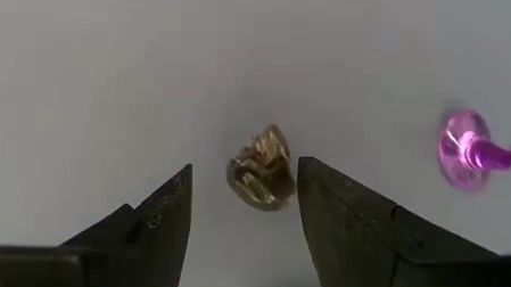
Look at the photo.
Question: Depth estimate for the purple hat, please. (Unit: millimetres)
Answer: 108 millimetres

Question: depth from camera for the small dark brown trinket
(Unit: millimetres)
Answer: 112 millimetres

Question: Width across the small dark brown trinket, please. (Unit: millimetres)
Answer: 21 millimetres

